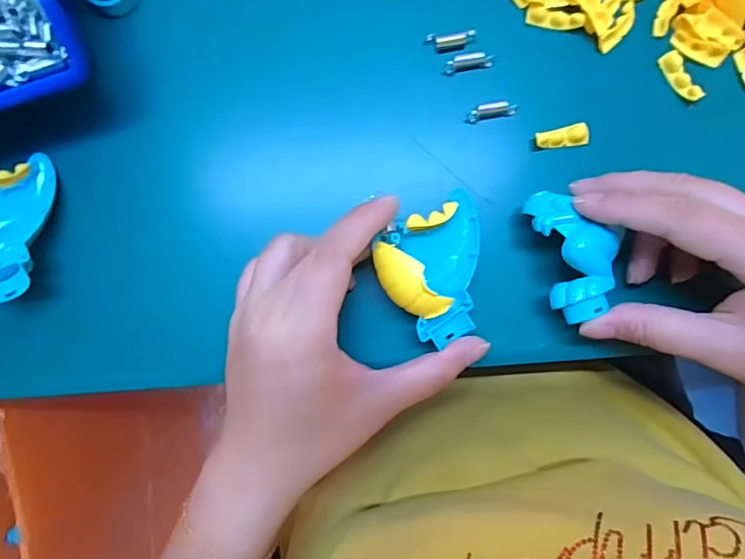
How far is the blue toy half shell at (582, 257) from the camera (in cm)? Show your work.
Edges: (541, 191), (581, 324)
True size ~ 6.7 cm
Size in pixels = sqrt((581 - 541)**2 + (324 - 191)**2) = 139 px
Focal length ~ 500 px
Depth = focal length * true size / size in pixels = 500 * 6.7 / 139 = 24.1 cm
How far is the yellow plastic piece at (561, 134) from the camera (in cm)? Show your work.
Edges: (534, 143), (590, 132)
True size ~ 3.1 cm
Size in pixels = sqrt((590 - 534)**2 + (143 - 132)**2) = 57 px
Depth = focal length * true size / size in pixels = 500 * 3.1 / 57 = 27.2 cm
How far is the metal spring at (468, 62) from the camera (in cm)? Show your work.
Edges: (444, 67), (493, 59)
True size ~ 2.6 cm
Size in pixels = sqrt((493 - 444)**2 + (67 - 59)**2) = 50 px
Depth = focal length * true size / size in pixels = 500 * 2.6 / 50 = 26.0 cm
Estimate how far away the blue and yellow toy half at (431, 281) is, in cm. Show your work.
Edges: (443, 204), (443, 349)
True size ~ 7.2 cm
Size in pixels = 349 - 204 = 145 px
Depth = focal length * true size / size in pixels = 500 * 7.2 / 145 = 24.8 cm
